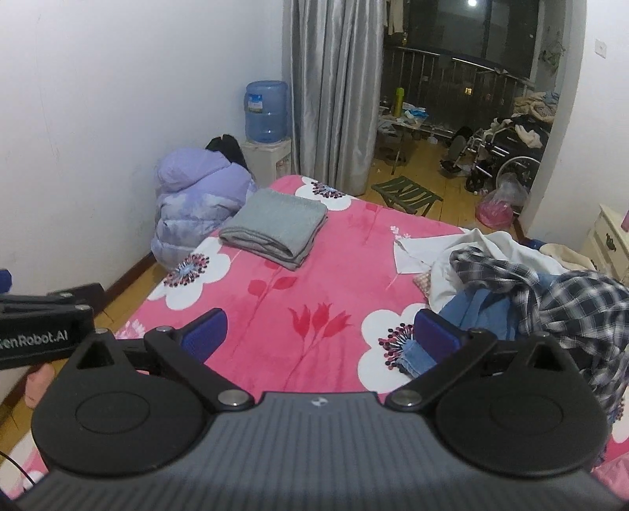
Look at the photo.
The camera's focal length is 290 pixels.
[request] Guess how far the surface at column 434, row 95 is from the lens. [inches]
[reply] 103.3 inches
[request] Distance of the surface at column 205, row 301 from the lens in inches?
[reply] 23.7 inches
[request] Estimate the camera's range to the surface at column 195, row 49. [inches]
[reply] 43.8 inches
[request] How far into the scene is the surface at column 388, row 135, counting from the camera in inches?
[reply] 90.7 inches
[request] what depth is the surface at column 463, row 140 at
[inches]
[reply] 71.1 inches
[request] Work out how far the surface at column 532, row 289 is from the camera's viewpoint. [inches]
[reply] 15.4 inches
